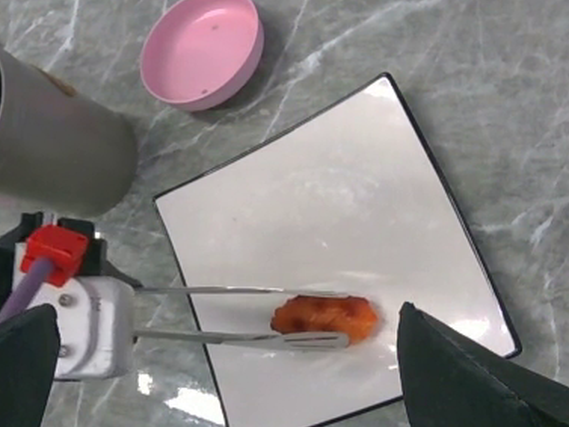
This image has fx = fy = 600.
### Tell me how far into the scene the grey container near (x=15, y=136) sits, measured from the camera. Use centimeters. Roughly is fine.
I'd say 41cm.

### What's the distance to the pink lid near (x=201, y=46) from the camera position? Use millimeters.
524mm, roughly.

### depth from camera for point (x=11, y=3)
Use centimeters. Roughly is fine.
Estimated at 63cm.

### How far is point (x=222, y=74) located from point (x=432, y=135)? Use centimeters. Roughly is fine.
roughly 18cm

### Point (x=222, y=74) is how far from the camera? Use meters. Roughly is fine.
I'd estimate 0.51m.

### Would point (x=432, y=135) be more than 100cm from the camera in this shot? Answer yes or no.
No

